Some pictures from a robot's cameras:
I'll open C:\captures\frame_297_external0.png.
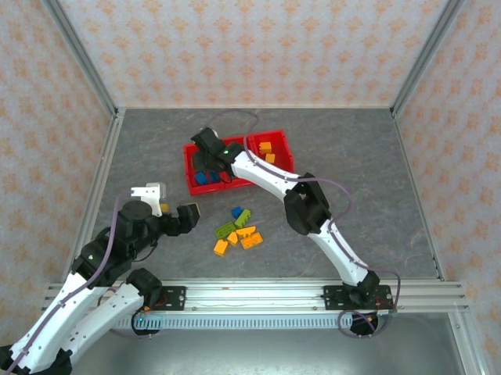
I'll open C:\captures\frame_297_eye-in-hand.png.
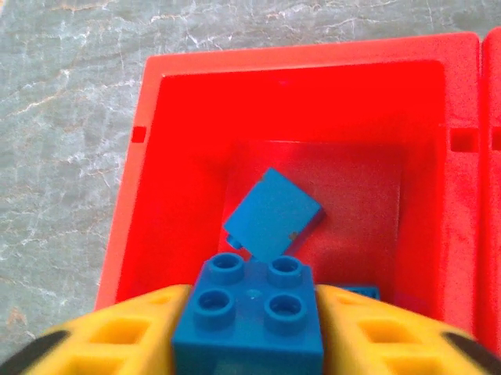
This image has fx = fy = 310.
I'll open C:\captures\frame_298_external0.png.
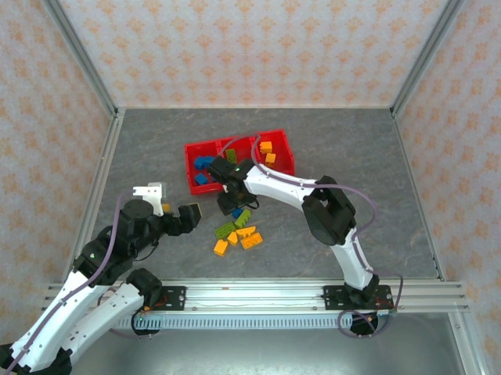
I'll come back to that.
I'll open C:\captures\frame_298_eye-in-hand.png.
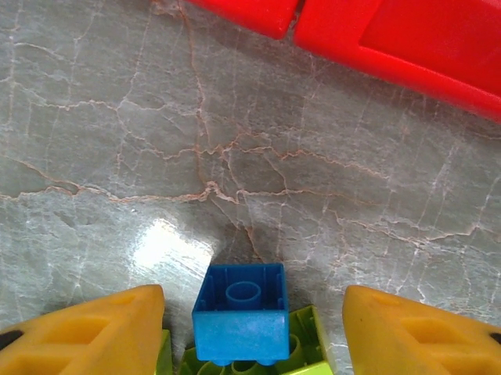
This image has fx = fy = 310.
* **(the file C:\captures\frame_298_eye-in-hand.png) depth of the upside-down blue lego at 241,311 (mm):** 99
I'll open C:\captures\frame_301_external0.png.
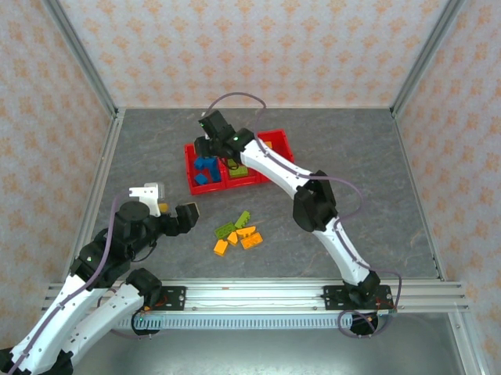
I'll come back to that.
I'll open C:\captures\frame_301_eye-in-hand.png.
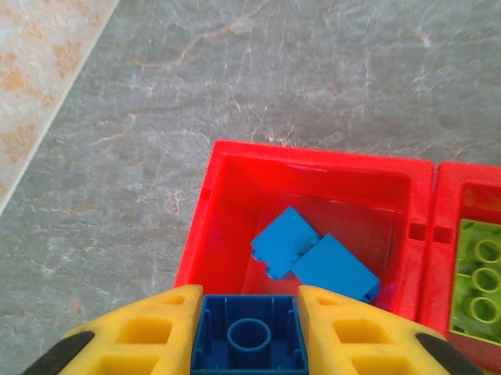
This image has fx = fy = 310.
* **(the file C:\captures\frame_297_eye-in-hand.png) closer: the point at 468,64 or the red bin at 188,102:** point at 468,64
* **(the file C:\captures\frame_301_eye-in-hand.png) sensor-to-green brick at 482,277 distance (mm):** 169
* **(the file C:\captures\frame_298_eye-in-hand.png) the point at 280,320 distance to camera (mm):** 98
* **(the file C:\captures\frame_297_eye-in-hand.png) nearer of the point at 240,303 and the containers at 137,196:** point at 240,303
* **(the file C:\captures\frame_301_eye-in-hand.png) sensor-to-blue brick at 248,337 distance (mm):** 100
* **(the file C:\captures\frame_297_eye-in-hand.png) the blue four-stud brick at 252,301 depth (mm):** 77
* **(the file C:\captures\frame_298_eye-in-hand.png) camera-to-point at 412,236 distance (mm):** 123
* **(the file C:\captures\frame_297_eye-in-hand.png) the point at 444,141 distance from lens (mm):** 88
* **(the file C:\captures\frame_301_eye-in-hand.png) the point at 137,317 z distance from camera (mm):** 70
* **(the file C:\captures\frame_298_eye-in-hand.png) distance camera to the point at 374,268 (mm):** 126
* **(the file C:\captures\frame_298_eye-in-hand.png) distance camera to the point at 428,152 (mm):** 114
